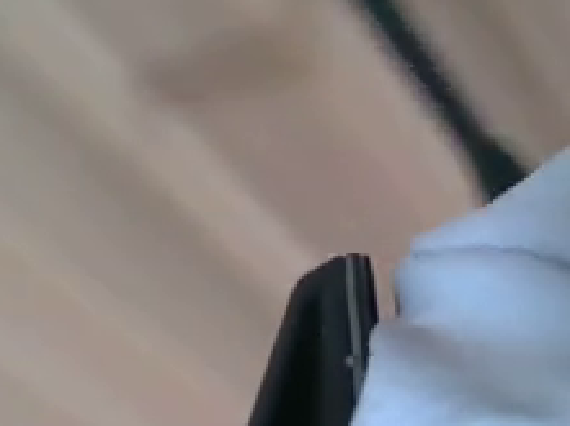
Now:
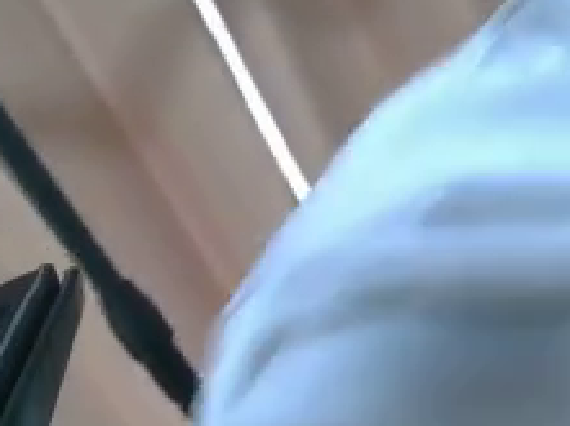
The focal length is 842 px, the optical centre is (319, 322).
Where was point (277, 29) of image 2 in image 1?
out of view
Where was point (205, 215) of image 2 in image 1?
[553, 43]
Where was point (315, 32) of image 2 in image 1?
out of view
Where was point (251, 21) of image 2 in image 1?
out of view
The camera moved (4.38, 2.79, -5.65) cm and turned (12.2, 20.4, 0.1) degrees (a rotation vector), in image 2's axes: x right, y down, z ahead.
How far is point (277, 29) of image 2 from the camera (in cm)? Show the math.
Match in image 1: out of view, so can't triangulate
Estimated depth ≈ 75.1 cm
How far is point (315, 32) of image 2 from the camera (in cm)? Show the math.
Match in image 1: out of view, so can't triangulate
Estimated depth ≈ 75.7 cm
